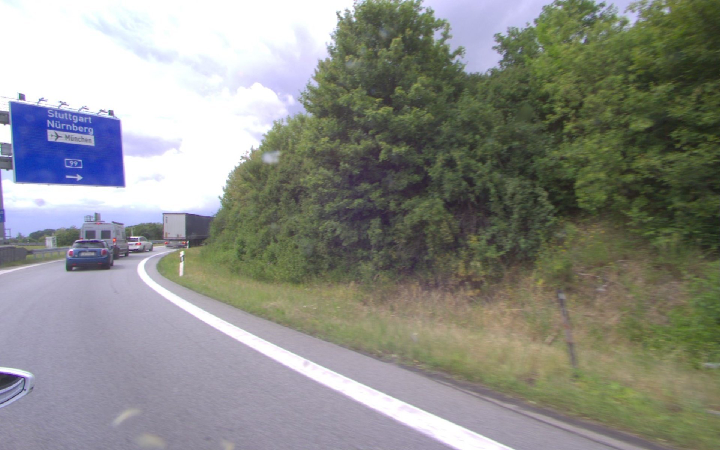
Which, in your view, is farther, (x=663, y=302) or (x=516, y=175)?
(x=516, y=175)

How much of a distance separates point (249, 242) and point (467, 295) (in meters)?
12.4

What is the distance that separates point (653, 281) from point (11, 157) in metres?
36.5

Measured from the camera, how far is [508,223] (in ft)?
28.9

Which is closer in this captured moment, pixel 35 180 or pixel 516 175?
pixel 516 175

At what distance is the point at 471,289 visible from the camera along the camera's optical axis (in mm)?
8466

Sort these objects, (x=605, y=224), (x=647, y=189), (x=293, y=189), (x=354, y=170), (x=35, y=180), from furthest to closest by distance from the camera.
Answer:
(x=35, y=180) > (x=293, y=189) > (x=354, y=170) > (x=605, y=224) > (x=647, y=189)

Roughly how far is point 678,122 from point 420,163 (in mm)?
5566

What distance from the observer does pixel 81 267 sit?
18.4 metres

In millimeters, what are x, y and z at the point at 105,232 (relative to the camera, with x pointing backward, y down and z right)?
(-26633, 47, -18403)

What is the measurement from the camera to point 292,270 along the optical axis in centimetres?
1260

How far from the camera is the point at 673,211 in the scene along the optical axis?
735 centimetres

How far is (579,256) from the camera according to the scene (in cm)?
765

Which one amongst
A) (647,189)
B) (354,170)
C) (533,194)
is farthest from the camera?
(354,170)

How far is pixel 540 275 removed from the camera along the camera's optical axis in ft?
26.3

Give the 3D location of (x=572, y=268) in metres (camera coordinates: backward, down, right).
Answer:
(-7.63, 0.74, 4.40)

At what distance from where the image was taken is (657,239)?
23.0ft

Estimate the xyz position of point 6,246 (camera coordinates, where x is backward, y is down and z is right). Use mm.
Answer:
(-20943, 831, -20159)

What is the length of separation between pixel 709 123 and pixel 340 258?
9.41 meters

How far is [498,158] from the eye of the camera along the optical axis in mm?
9510

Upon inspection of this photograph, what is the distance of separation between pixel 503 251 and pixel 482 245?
1262mm

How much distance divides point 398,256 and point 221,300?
471 centimetres
